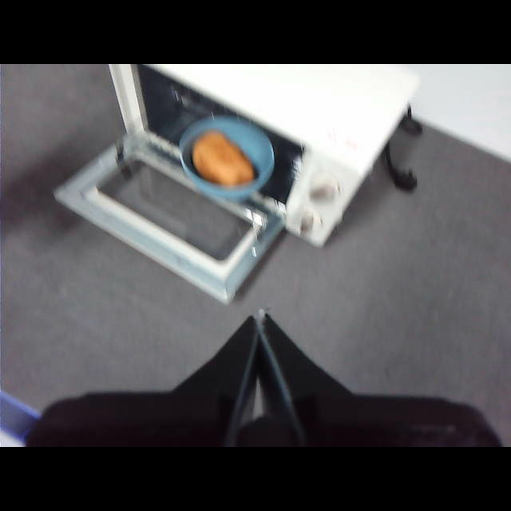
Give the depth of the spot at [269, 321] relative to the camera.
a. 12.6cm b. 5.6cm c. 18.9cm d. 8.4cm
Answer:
a.
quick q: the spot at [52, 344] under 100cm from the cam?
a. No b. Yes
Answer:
b.
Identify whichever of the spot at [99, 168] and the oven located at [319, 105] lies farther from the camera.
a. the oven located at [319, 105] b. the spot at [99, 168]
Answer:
b.
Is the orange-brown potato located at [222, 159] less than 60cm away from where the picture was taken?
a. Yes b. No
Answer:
a.
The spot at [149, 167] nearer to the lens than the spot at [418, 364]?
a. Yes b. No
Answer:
b.
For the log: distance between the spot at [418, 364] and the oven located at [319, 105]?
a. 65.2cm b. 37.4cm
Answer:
b.
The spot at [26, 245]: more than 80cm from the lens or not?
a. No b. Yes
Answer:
a.
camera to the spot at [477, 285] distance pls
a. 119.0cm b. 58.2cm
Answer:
b.
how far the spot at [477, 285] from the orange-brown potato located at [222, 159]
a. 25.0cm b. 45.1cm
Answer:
b.
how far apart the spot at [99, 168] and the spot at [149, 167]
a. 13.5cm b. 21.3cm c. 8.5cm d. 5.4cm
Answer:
c.
